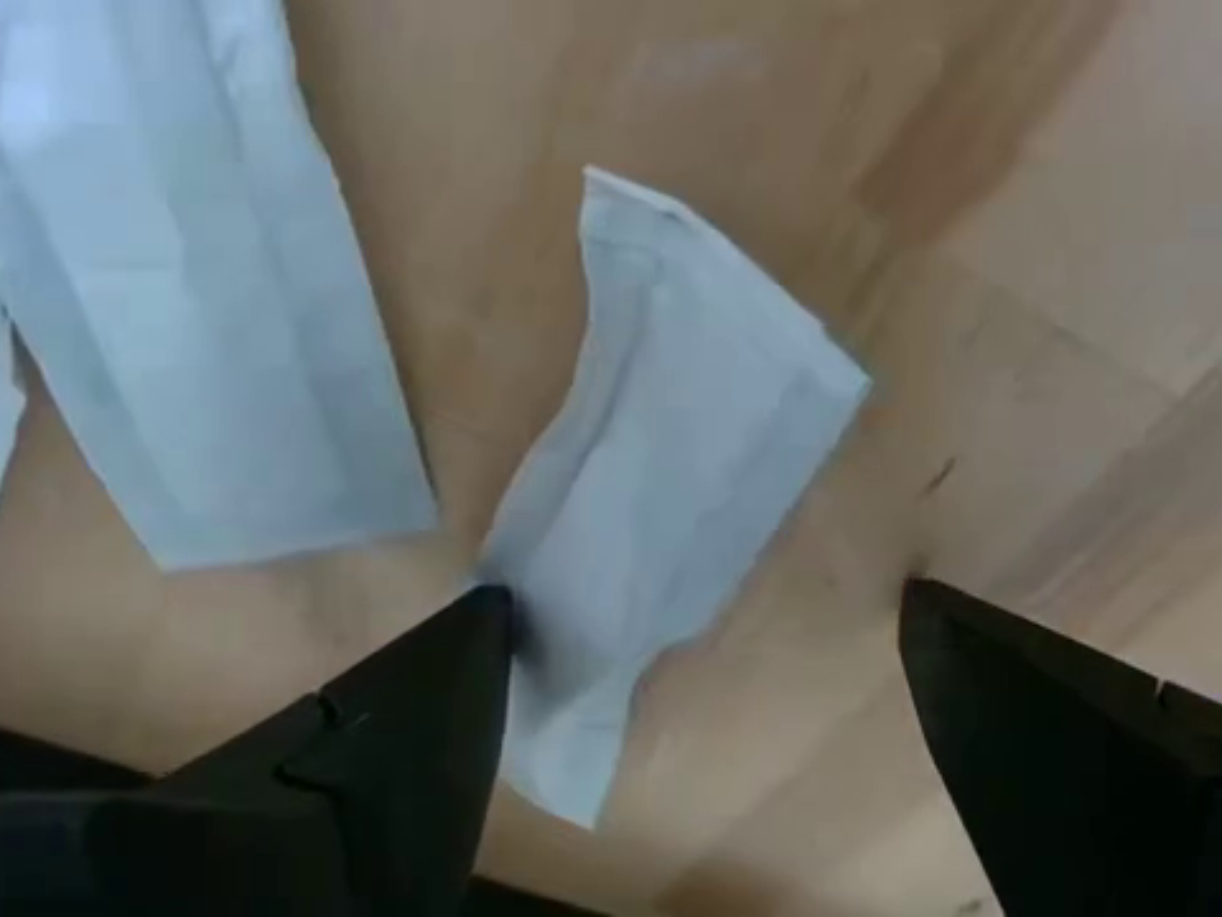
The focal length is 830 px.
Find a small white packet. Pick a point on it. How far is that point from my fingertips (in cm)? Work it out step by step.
Where the fingertips would meet: at (699, 611), depth ≈ 11.0 cm
Small white packet: at (148, 189), depth ≈ 7.3 cm
Forward = object depth - fingertip depth = 7.3 - 11.0 = -3.7 cm
Right of the fingertips ≈ -5.3 cm
Down from the fingertips ≈ -4.4 cm
Distance = sqrt(forward^2 + right^2 + down^2) = sqrt((-3.7)^2 + (-5.3)^2 + (-4.4)^2) = 7.8 cm
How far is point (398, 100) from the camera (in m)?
0.07
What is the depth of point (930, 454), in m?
0.10
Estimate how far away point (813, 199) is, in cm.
7.9
